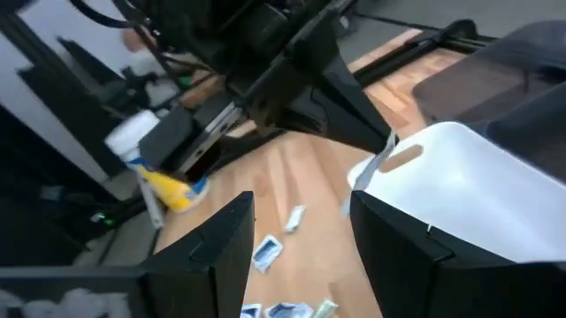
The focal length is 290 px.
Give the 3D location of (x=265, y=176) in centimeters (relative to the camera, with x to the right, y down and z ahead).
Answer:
(-3.2, 3.9, 58.6)

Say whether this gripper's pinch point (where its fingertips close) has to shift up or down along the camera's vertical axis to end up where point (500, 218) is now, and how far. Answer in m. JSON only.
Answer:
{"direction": "down", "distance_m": 0.045}

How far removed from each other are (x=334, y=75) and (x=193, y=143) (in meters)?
0.083

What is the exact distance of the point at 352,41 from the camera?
3.397 metres

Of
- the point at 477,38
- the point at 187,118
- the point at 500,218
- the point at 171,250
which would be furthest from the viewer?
the point at 477,38

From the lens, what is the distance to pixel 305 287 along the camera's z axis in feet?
1.138

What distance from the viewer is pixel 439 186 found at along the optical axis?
0.354 meters

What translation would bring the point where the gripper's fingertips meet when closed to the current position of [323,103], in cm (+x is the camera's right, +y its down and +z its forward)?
(1.2, -4.7, 4.5)

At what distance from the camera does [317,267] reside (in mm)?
361

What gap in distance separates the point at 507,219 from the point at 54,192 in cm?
88.4

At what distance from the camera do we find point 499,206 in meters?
0.300

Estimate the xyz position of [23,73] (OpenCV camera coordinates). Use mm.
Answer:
(-2824, -910, 3117)

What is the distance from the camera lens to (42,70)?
554 mm

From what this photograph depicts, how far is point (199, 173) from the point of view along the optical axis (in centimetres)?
18.1

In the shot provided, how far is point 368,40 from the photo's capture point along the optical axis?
319.0cm

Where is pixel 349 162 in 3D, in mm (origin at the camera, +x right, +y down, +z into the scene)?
(115, 9, 486)

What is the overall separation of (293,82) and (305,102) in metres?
0.012

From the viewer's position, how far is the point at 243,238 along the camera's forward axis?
3.38 inches

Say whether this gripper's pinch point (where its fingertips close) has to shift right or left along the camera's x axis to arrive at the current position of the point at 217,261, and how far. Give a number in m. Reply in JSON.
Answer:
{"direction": "left", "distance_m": 0.024}

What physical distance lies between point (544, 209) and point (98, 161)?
4182 millimetres

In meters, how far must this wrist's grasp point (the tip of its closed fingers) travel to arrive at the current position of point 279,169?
0.471

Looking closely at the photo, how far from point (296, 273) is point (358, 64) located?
0.582m

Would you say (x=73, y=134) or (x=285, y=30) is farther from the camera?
(x=73, y=134)

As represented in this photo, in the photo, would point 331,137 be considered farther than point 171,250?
Yes

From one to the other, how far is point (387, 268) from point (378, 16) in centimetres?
419.8

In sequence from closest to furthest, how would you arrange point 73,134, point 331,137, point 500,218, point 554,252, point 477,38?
point 331,137 → point 554,252 → point 500,218 → point 477,38 → point 73,134

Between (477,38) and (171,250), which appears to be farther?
(477,38)
